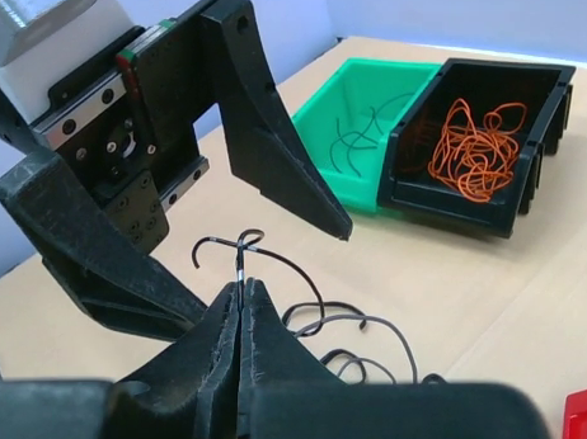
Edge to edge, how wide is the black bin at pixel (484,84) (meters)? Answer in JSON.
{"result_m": 0.125}

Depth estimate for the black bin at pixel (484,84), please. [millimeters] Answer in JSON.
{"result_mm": 499}

